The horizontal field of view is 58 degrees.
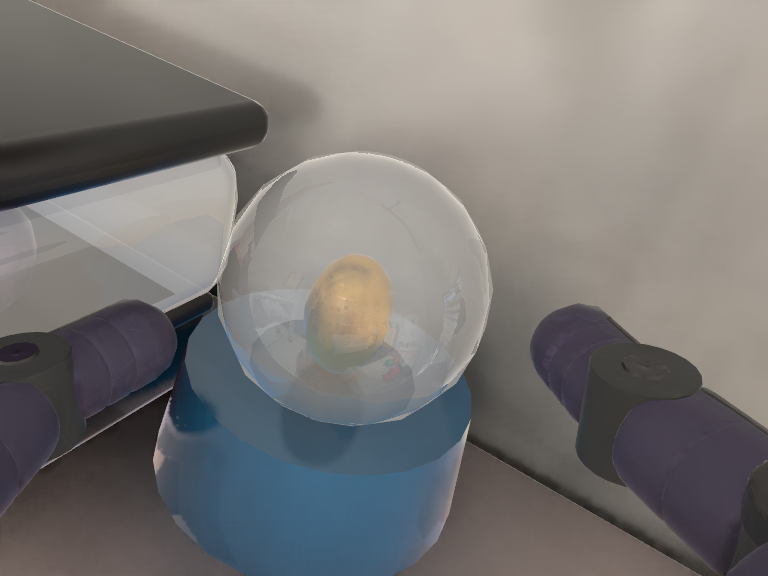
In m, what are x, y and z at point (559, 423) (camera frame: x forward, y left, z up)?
(0.191, -0.048, -0.037)

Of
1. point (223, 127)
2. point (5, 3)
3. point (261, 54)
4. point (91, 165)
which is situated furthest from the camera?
point (261, 54)

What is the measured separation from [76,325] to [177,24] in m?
0.122

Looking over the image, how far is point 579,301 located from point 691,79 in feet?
0.189

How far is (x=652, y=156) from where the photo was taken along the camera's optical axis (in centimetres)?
15.7

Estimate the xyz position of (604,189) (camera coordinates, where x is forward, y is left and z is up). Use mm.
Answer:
(164, -52, 23)

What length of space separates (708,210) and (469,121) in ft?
0.196

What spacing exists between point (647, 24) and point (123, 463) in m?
0.152

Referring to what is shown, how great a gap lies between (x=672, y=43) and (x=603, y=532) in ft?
0.398

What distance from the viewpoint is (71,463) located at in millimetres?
159

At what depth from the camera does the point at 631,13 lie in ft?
0.490

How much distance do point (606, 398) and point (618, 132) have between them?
7.5cm

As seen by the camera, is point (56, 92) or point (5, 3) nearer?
point (56, 92)

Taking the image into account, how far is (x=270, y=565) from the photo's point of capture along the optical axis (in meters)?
0.144

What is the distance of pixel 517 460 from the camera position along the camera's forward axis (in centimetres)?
20.1

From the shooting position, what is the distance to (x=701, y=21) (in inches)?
5.66

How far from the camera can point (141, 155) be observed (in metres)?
0.127

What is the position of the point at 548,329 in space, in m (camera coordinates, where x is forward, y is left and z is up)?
(0.130, -0.031, -0.008)

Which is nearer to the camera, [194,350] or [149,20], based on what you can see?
[194,350]

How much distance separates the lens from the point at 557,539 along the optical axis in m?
0.177

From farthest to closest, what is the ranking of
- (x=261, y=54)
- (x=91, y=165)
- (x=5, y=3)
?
(x=261, y=54) → (x=5, y=3) → (x=91, y=165)

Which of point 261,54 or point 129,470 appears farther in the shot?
point 261,54

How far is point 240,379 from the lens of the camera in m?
0.152
